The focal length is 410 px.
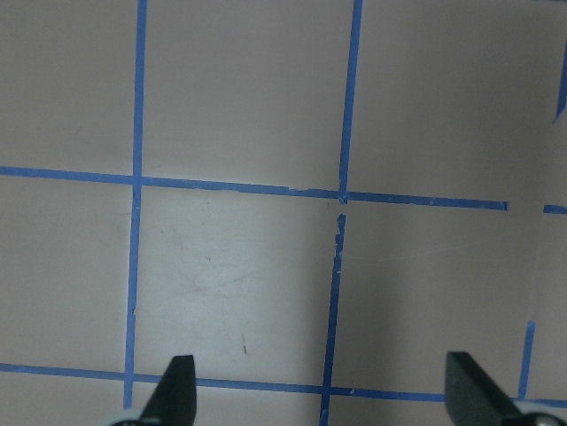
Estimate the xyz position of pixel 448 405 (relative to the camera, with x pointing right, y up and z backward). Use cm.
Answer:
(5.7, -6.6, -14.3)

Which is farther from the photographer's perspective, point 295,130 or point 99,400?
point 99,400

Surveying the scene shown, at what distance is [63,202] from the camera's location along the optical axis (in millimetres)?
476

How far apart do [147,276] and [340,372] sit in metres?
0.26

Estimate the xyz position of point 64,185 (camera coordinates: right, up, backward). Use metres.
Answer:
(-0.256, 0.033, -0.474)

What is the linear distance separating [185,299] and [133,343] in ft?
0.28

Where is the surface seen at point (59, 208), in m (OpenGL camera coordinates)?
(-0.263, 0.008, -0.477)

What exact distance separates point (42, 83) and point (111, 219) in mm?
170

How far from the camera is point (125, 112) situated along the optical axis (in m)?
0.47

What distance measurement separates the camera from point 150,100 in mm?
465

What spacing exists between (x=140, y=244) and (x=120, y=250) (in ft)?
0.08

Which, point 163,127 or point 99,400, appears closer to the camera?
point 163,127

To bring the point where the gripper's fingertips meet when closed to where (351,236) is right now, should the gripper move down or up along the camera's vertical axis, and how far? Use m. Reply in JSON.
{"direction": "up", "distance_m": 0.032}

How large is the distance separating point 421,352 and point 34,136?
1.701ft

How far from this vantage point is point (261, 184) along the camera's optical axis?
1.559 ft

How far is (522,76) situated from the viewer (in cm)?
46.4

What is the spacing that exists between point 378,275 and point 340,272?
45 mm

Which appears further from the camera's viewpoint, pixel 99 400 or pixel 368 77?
pixel 99 400

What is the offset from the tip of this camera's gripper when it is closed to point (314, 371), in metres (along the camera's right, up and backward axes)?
(0.023, -0.132, -0.337)

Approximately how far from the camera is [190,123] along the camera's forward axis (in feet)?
1.54

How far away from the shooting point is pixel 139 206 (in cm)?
47.7

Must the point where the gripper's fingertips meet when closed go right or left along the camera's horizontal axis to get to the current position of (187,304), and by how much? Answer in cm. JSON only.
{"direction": "left", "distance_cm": 13.0}

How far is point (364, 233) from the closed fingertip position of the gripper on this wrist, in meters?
0.33

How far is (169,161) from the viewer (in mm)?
472

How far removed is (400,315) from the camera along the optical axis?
491 mm
